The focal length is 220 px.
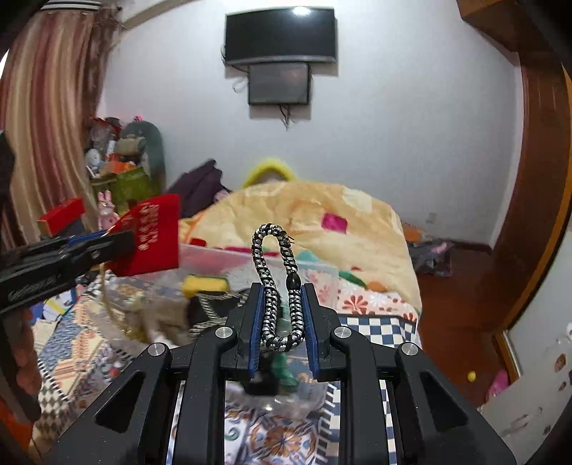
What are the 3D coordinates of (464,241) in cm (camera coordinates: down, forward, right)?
(4.3, 151.0, 171.6)

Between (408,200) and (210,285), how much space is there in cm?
163.0

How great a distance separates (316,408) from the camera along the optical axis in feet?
0.38

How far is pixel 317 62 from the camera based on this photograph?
3.573 feet

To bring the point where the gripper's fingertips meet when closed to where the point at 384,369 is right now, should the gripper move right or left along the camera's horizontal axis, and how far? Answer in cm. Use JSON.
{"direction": "right", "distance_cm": 3.6}

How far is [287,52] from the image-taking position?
1023 mm

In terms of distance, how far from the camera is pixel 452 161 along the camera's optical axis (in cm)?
121.6

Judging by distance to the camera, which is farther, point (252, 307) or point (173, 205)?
point (173, 205)

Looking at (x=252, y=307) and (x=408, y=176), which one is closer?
(x=252, y=307)

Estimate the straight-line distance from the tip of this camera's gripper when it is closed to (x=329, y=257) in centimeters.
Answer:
43.8

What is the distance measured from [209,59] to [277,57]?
0.52m

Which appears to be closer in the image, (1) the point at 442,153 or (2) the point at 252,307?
(2) the point at 252,307

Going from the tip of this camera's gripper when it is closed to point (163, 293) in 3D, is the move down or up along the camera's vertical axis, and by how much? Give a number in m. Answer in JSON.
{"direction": "down", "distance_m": 0.051}

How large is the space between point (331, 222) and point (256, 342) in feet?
2.14

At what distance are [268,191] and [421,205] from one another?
131.5 centimetres

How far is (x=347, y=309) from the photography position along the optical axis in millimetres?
317

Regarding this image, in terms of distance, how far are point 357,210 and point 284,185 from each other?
0.931 ft

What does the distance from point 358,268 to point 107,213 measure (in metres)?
1.13

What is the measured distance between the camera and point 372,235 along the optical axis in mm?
670

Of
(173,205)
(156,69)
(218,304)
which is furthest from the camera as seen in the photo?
(156,69)

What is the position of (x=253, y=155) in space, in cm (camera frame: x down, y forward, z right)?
(-58.5, 149.5, -18.4)

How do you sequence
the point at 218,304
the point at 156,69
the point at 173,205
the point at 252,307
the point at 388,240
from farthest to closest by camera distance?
the point at 156,69 > the point at 388,240 > the point at 218,304 > the point at 173,205 > the point at 252,307

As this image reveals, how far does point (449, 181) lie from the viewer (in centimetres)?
130.0

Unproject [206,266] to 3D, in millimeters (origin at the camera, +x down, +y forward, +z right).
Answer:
(40, 292, -100)

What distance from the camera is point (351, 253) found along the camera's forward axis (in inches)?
22.65

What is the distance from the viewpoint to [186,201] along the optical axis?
2.699ft

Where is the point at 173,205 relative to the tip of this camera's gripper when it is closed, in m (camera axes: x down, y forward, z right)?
(-0.064, 0.042, -0.091)
